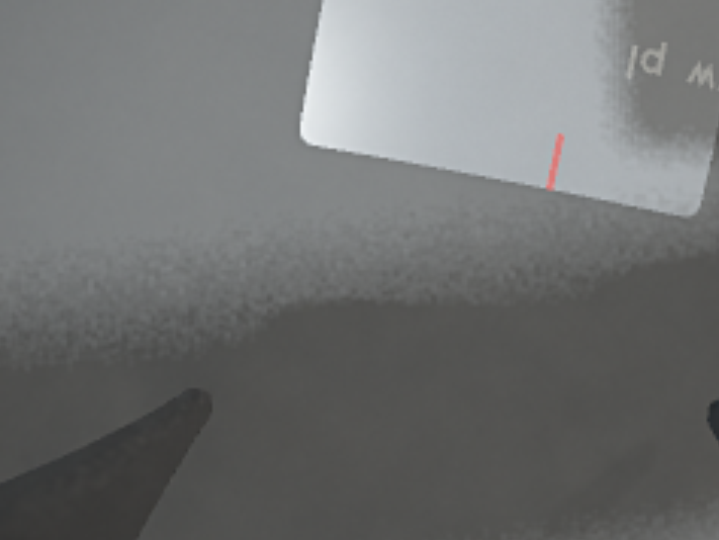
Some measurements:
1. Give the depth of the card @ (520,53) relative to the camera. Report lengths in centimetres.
15.1 centimetres
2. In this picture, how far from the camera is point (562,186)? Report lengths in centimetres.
15.6 centimetres
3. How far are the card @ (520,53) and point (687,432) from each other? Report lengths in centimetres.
9.5 centimetres
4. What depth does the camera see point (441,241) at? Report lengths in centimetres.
16.2 centimetres
